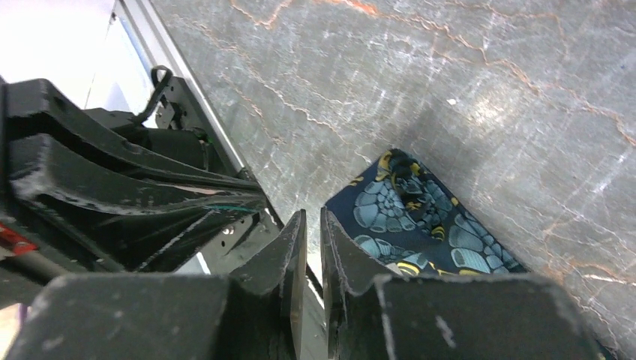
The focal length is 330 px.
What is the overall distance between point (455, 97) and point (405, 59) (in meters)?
0.041

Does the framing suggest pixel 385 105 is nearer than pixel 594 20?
No

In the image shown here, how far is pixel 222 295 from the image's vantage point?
37mm

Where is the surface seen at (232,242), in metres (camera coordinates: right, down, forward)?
(-0.081, 0.059, 0.311)

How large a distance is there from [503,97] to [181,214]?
0.178m

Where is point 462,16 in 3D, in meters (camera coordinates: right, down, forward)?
(0.082, -0.093, 0.181)

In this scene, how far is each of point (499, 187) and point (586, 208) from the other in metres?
0.037

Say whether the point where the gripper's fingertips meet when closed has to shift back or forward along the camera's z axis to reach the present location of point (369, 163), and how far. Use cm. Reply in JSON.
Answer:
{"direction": "forward", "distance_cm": 7.3}

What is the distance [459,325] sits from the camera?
31 mm

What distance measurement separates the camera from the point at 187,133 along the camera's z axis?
1.042ft

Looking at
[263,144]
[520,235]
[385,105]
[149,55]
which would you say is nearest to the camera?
[520,235]

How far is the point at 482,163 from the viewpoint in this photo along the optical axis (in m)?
0.178

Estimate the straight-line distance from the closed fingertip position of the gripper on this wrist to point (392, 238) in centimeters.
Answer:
3.9

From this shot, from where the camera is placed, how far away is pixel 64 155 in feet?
0.353

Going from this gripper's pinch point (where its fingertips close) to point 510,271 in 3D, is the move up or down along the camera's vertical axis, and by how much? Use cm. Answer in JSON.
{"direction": "down", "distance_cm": 3.0}

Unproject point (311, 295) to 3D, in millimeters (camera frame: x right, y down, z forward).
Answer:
(-4, 93, 262)

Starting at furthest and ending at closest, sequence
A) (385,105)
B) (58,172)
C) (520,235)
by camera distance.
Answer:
(385,105)
(520,235)
(58,172)

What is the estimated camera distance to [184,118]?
1.142 feet

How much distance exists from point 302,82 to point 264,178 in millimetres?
91

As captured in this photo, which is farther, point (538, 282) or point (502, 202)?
point (502, 202)

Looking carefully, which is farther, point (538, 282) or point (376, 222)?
point (376, 222)

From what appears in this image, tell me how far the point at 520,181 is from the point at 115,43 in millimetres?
539

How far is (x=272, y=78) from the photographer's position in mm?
277

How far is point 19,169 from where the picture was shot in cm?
9.7

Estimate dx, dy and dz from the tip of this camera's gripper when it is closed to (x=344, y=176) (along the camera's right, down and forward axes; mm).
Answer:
(22, -20, 86)

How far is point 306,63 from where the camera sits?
252 mm
